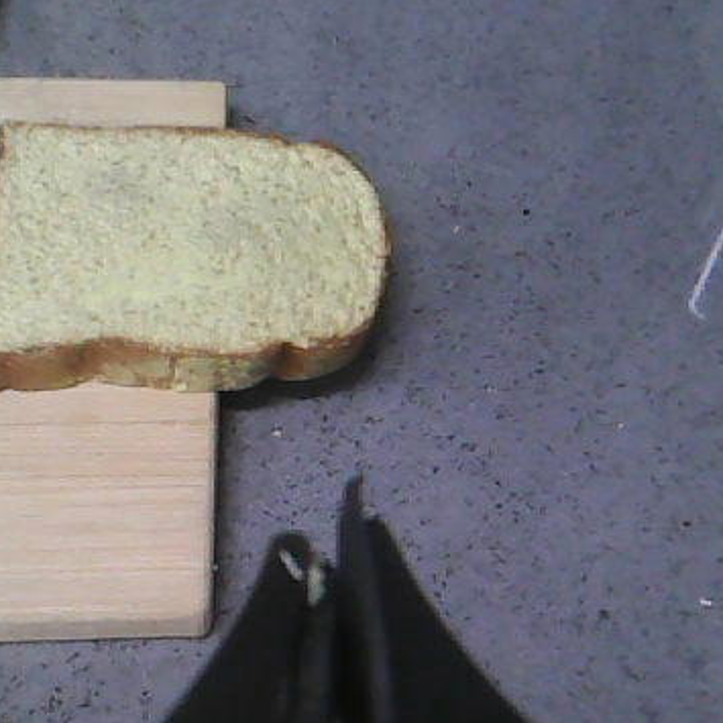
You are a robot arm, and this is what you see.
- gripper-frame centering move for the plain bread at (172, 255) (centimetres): left 5.3, down 2.4
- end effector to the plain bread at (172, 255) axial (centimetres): 23.0
